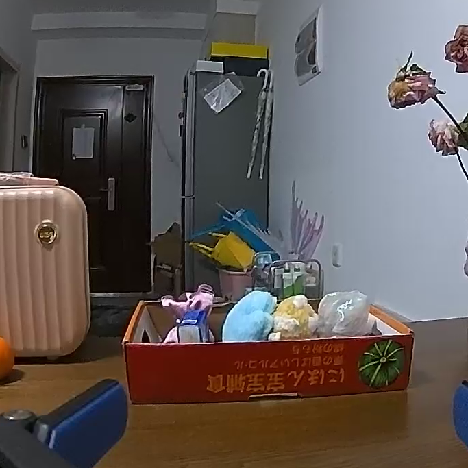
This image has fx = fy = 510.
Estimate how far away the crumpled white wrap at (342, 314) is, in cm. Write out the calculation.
Real size ~ 6.2 cm
Edges: (318, 315), (369, 313)
Size in pixels = sqrt((369 - 318)**2 + (315 - 313)**2) = 51 px
Depth = focal length * real size / size in pixels = 510 * 6.2 / 51 = 62.0 cm
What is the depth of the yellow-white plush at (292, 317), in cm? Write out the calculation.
Real size ~ 5.0 cm
Edges: (273, 317), (316, 317)
Size in pixels = 316 - 273 = 43 px
Depth = focal length * real size / size in pixels = 510 * 5.0 / 43 = 59.3 cm
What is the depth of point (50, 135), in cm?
448.2
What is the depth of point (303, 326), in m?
0.596
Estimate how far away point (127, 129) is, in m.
4.711
